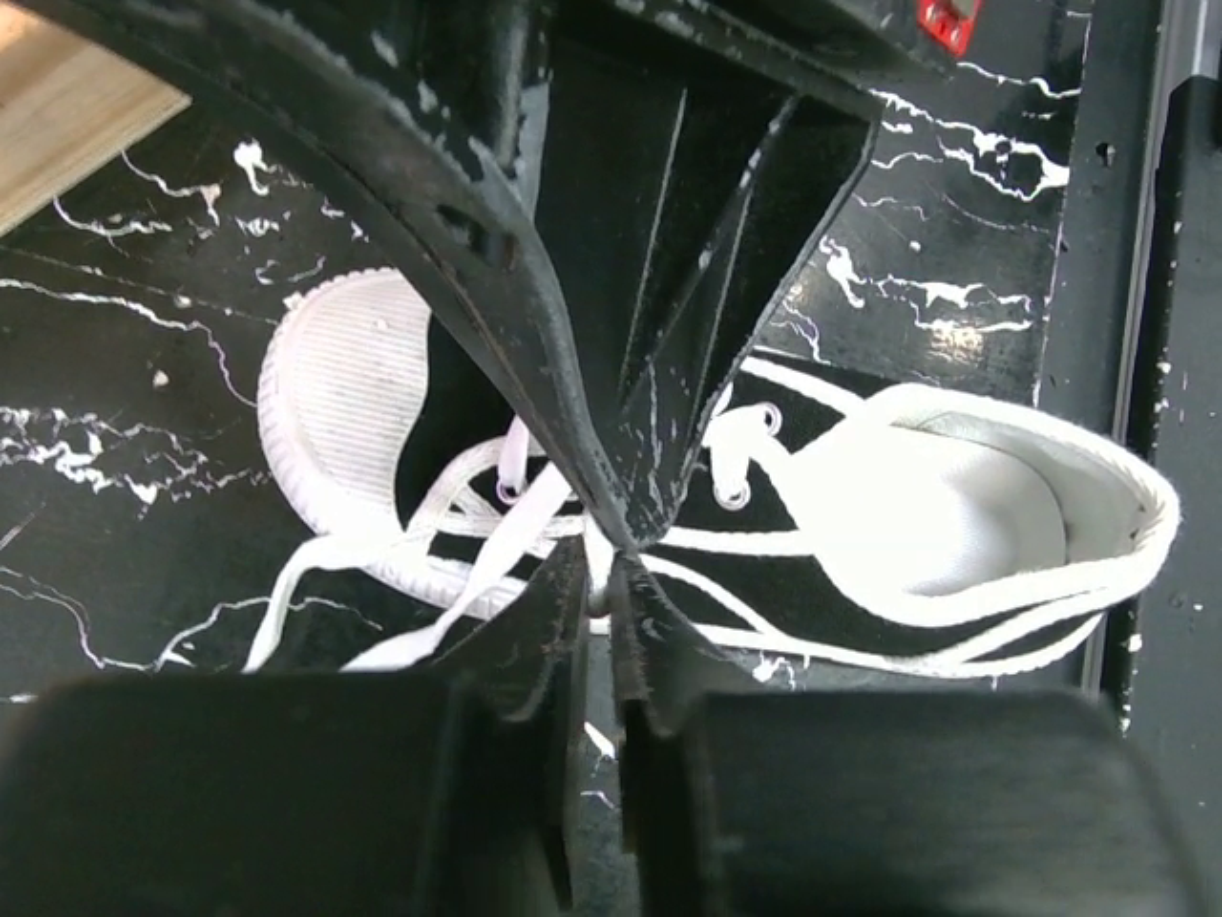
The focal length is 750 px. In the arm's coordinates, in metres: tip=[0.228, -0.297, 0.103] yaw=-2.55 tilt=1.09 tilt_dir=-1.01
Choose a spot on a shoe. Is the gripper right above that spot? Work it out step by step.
Shoe: pixel (913, 530)
Going straight down, the gripper lands at: (604, 561)
Gap right in the image ≈ 0.093 m
Gap up in the image ≈ 0.017 m
Image right, in the arm's axes = (cos(yaw), sin(yaw)) = (cos(-2.55), sin(-2.55)) = (-0.830, -0.558)
Image up, in the arm's axes = (-sin(yaw), cos(yaw)) = (0.558, -0.830)
Move = gap right × image right + gap up × image up = 0.093 × (-0.830, -0.558) + 0.017 × (0.558, -0.830) = (-0.068, -0.066) m
Target = tip + move = (0.228, -0.297) + (-0.068, -0.066) = (0.160, -0.363) m
Distance to move = √((-0.068)² + (-0.066)²) = 0.095 m
Lined up (within 0.02 m)? 0.095 ≥ 0.02, so no
